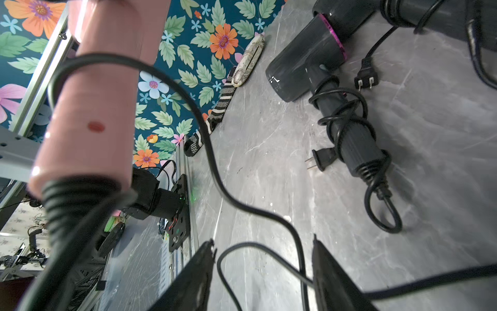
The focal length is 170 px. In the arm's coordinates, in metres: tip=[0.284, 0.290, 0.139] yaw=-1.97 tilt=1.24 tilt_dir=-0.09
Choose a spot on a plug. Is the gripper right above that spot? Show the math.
Plug: pixel (366, 79)
Where the gripper would land: (342, 271)
Error right in the image ≈ 0.093 m
Error up in the image ≈ 0.191 m
Image right, in the arm's axes = (cos(yaw), sin(yaw)) = (cos(-1.97), sin(-1.97)) = (-0.389, -0.921)
Image up, in the arm's axes = (-sin(yaw), cos(yaw)) = (0.921, -0.389)
Move = error right · image right + error up · image up = 0.093 · (-0.389, -0.921) + 0.191 · (0.921, -0.389) = (0.140, -0.160) m
Goal = tip + move = (0.284, 0.290) + (0.140, -0.160) = (0.424, 0.130) m
Length of the move = √(0.140² + (-0.160)²) = 0.213 m
Lined up (within 0.02 m)? 0.213 ≥ 0.02, so no
